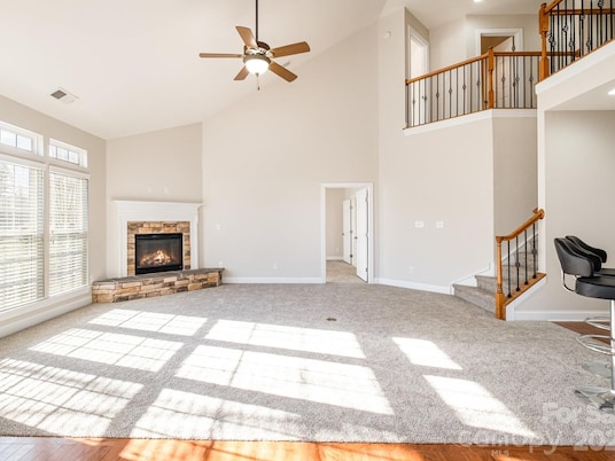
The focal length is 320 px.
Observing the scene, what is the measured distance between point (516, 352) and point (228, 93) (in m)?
5.90

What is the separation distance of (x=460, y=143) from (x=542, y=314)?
288cm

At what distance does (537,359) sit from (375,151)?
4.62 m

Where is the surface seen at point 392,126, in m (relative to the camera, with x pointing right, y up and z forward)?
(1.69, 2.07, 6.32)

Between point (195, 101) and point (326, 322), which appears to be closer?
point (326, 322)

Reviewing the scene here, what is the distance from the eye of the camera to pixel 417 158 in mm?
5990

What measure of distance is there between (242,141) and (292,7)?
2686 mm

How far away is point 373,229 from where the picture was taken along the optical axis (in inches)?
259

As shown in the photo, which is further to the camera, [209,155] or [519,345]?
[209,155]

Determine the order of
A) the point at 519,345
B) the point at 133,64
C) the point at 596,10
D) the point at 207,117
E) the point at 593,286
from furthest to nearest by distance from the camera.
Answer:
1. the point at 207,117
2. the point at 596,10
3. the point at 133,64
4. the point at 519,345
5. the point at 593,286

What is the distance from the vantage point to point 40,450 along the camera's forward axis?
171cm

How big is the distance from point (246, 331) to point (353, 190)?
19.5ft

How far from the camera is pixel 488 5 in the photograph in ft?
20.5

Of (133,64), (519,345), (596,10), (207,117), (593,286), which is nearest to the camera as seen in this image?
(593,286)

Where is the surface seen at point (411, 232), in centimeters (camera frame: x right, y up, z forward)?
(197, -3, 611)

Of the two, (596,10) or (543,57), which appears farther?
(596,10)

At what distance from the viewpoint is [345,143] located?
659 cm

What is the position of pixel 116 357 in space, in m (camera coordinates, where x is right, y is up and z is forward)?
(-1.80, -1.19, 2.89)

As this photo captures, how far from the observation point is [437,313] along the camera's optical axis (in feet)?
14.6

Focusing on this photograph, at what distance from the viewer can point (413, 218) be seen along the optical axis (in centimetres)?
608

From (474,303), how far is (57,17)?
614 centimetres

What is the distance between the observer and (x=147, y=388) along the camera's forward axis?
2.34m

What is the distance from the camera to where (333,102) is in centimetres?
659
